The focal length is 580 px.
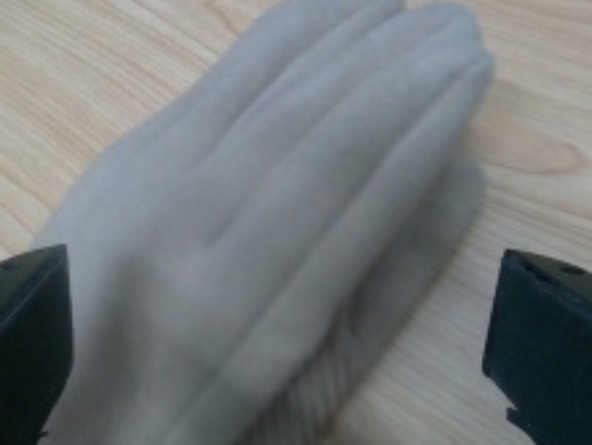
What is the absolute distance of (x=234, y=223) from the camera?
0.448 ft

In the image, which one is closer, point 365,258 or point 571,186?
point 365,258

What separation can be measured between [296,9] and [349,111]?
0.045 metres

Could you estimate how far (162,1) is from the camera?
0.227 m

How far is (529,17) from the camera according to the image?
19.8 cm

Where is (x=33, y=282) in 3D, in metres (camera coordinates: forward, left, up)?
(0.082, 0.039, -0.009)

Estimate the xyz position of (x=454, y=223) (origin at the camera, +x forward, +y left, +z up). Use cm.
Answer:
(15.7, -4.0, -0.1)

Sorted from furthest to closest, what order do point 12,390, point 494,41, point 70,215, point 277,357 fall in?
point 494,41
point 70,215
point 277,357
point 12,390

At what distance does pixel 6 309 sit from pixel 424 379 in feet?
0.329

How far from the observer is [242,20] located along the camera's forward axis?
215 mm

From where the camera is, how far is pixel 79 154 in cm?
19.1

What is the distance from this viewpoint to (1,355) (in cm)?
6.9

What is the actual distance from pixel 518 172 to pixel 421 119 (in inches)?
1.60

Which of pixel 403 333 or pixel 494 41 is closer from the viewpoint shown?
pixel 403 333

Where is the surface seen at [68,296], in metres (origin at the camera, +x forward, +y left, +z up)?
(0.096, 0.039, -0.013)

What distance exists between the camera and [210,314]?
0.131 m

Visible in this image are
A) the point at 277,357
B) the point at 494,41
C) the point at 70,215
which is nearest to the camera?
the point at 277,357

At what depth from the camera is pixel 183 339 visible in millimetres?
130

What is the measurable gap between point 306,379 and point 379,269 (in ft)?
0.107

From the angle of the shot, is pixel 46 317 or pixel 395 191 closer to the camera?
pixel 46 317

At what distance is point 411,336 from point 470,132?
66mm

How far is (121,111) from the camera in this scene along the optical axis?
199 mm

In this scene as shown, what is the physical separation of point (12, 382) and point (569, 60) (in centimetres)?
17.8
